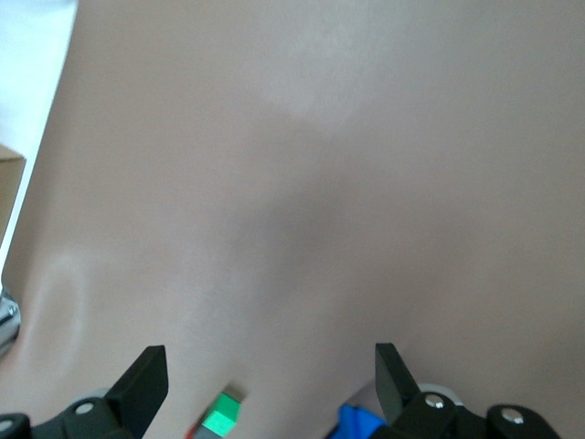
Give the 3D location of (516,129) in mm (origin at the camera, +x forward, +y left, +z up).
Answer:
(400, -253, 104)

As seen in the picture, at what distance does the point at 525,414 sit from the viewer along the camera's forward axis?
0.305 feet

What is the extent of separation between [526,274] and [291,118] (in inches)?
14.14

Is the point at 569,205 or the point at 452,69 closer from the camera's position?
the point at 452,69

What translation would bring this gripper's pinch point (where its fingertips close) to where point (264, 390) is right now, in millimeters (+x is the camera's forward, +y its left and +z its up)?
(363, 34, -195)

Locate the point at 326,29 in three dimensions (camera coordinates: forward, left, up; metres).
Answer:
(0.378, -0.034, 0.205)

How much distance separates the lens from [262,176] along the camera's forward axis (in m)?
0.429

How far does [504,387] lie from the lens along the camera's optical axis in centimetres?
50.6

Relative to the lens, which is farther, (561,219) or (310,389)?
(310,389)

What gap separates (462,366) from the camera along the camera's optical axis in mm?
499

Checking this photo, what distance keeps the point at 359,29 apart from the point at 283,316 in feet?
1.197

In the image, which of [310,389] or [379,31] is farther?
[310,389]

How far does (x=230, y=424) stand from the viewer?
51.0 centimetres

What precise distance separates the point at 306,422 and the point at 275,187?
1.217 feet

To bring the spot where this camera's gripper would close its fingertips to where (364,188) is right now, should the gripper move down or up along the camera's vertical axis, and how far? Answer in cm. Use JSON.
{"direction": "up", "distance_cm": 9.9}

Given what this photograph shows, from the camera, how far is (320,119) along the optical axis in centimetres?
40.6

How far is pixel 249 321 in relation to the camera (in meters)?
0.492

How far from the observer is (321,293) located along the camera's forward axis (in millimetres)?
474

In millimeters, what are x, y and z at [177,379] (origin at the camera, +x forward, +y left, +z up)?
(526, 175, -237)

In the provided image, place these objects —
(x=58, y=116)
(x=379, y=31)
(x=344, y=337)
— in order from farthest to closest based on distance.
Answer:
(x=344, y=337) > (x=58, y=116) > (x=379, y=31)

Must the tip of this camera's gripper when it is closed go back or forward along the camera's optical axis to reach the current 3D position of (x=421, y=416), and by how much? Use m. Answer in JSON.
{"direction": "back", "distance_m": 0.067}

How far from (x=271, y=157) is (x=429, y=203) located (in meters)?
0.199

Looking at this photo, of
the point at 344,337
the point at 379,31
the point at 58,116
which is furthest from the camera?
the point at 344,337

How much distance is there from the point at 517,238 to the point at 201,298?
0.418 metres

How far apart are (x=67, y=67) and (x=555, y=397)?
77.5 cm

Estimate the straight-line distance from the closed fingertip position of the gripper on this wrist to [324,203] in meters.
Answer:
0.288

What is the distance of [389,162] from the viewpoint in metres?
0.418
